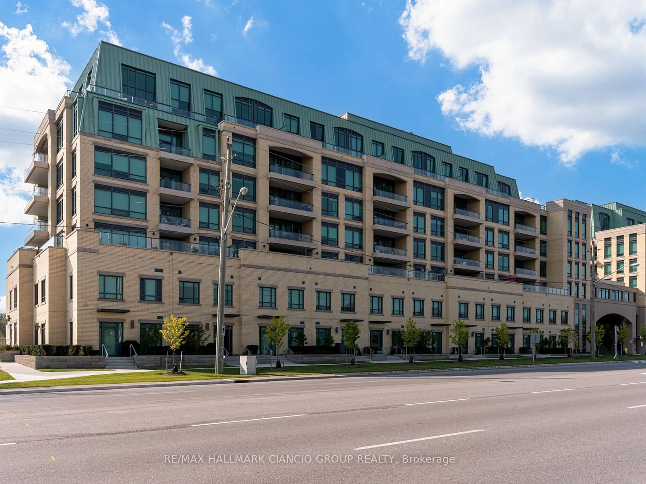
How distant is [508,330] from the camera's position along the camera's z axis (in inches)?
2445

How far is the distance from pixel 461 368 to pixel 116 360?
76.2ft

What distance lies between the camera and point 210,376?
2872 centimetres

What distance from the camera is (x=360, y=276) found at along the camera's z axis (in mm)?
55098

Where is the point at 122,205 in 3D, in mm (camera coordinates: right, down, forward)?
(-15862, -2913, 44986)

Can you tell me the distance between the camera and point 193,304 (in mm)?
44497

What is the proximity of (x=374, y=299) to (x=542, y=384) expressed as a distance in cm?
3407

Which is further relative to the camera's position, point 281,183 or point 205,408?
point 281,183

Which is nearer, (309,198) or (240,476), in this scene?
(240,476)

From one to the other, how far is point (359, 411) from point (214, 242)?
37.4m

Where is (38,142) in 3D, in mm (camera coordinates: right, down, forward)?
(-27201, -9562, 54255)

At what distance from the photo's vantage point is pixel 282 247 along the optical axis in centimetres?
5471

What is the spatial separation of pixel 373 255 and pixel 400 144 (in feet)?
49.1

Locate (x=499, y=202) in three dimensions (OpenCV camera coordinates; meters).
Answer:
(22.89, -5.12, 75.24)

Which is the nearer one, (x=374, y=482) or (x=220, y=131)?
(x=374, y=482)

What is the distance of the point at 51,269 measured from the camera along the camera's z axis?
4235 centimetres

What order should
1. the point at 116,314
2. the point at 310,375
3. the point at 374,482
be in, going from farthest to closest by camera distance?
the point at 116,314, the point at 310,375, the point at 374,482

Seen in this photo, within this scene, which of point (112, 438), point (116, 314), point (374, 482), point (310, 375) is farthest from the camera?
point (116, 314)

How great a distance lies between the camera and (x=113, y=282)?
41127 millimetres

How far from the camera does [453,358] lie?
5615cm

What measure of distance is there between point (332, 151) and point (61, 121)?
83.2ft

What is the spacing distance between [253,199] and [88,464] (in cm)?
4506

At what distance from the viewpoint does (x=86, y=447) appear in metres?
9.43
